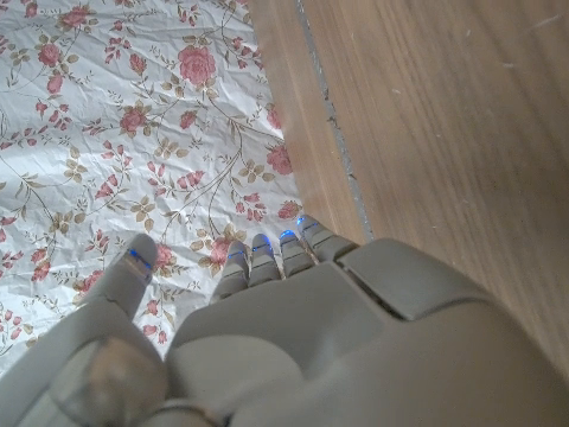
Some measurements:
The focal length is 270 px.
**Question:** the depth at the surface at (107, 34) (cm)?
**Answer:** Roughly 54.3 cm

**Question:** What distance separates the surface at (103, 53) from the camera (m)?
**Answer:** Roughly 0.534 m

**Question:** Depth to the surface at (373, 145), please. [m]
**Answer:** Roughly 0.221 m

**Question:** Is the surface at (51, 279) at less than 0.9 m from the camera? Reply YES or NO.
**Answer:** YES

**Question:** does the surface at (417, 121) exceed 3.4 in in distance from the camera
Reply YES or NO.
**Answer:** YES

